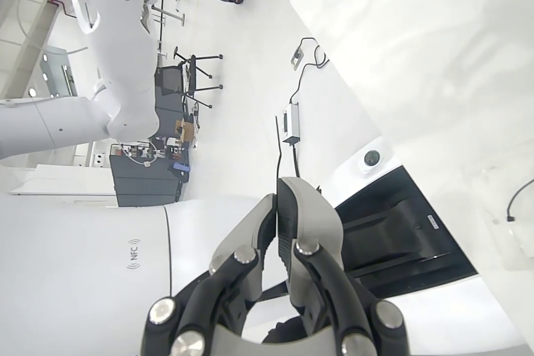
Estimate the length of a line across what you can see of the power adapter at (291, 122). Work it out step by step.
True size: about 29.3 cm
Edge pixels: (291, 103), (291, 145)
Size in the image = 145 - 103 = 42 px
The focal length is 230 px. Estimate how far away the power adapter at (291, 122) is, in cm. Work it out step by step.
Depth = focal length * true size / size in the image = 230 * 29.3 / 42 = 160.5 cm
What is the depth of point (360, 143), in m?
1.138
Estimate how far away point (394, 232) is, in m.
0.668
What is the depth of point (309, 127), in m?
1.479
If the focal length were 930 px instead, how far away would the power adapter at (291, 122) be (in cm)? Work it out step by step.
Depth = focal length * true size / size in the image = 930 * 29.3 / 42 = 648.8 cm
